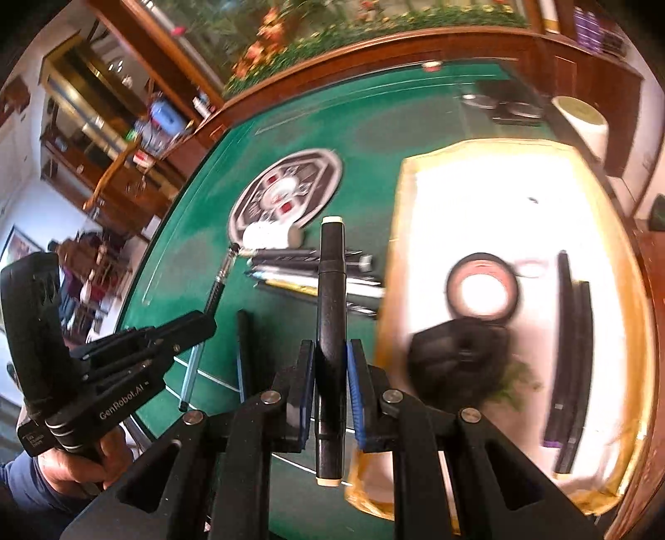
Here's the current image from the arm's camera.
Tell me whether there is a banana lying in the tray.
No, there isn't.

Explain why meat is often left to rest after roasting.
Resting lets the juices settle back through the meat, so it stays moist when it is cut.

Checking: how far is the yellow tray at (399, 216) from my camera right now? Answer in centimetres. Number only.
19.8

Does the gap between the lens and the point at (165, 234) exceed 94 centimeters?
no

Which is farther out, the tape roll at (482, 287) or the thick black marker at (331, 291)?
tape roll

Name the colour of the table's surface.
Green

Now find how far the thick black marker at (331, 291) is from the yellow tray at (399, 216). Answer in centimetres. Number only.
10.5

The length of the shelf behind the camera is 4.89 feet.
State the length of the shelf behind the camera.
4.89 feet

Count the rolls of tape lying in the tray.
There is one roll of tape in the tray.

